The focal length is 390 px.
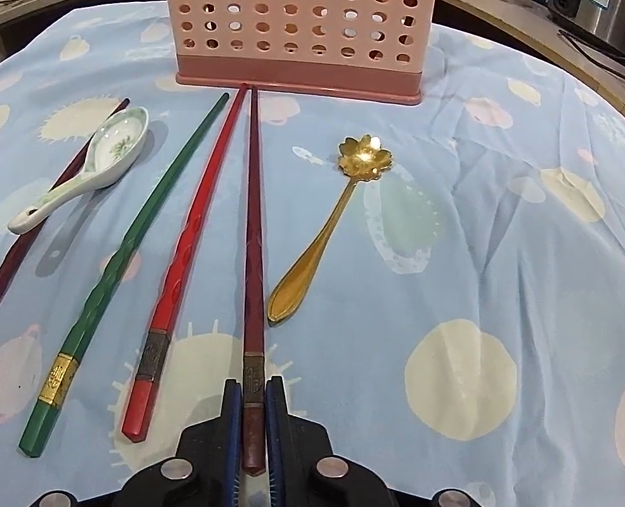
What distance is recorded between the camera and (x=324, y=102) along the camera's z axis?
0.26m

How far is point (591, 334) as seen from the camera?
0.482 feet

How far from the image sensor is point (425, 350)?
0.14 m

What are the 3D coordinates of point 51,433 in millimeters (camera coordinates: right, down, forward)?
(-89, 61, 104)

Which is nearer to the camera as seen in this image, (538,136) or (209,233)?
(209,233)

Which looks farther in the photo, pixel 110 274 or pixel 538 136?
pixel 538 136

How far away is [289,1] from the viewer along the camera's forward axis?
0.22m

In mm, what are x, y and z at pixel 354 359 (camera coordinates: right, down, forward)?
(16, 37, 137)

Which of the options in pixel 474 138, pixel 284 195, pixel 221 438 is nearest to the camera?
pixel 221 438

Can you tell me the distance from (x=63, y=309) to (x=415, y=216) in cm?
16.5

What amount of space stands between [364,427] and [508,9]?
0.82 m

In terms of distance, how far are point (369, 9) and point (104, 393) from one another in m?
0.26

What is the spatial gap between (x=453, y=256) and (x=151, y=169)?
0.524 feet

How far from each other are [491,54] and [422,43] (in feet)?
0.55

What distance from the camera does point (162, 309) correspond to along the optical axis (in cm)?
14.0

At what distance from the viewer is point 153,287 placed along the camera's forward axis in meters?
0.15

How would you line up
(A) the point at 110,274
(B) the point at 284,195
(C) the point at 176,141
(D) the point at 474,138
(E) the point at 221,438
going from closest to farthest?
(E) the point at 221,438 < (A) the point at 110,274 < (B) the point at 284,195 < (C) the point at 176,141 < (D) the point at 474,138

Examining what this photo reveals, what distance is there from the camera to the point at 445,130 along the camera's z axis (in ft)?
0.81

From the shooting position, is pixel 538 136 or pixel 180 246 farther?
pixel 538 136

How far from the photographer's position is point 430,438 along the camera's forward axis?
11.9cm

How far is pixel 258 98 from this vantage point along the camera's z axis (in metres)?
0.26

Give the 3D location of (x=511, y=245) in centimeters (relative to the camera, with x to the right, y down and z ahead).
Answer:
(9.8, -0.6, 17.7)

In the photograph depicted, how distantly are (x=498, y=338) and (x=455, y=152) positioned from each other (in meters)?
0.13
